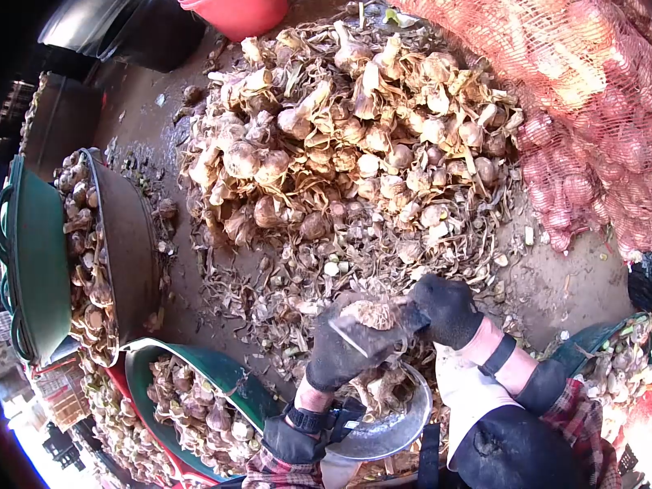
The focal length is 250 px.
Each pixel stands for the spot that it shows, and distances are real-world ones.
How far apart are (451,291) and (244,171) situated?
30.3 cm

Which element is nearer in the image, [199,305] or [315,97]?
[315,97]

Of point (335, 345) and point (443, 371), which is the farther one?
point (443, 371)

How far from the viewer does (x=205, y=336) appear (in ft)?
1.956

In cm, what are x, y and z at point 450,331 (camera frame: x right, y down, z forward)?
(14.4, 10.2, 25.7)

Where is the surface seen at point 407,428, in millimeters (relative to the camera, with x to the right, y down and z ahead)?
(169, 406, 421)

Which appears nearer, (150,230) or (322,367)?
(322,367)

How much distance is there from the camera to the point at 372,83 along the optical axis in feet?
1.093

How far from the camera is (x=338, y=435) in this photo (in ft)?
0.860

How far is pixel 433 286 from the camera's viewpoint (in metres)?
0.274

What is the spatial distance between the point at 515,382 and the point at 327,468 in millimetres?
407

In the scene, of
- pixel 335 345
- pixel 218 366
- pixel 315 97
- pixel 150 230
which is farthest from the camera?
pixel 150 230

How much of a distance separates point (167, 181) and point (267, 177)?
0.444m

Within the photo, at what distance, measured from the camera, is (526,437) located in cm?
11.5

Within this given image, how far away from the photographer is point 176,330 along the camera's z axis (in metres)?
0.620

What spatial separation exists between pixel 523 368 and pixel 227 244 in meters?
0.602

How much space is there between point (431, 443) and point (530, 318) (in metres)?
0.357

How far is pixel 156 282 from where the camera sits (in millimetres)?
592

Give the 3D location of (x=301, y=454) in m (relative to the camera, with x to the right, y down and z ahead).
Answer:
(-0.040, 0.263, 0.232)

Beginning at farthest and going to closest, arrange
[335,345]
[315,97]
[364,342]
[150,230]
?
[150,230], [315,97], [335,345], [364,342]

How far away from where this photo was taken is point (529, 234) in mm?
383

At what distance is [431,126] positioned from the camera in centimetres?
35.7

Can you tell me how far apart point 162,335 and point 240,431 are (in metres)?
0.425
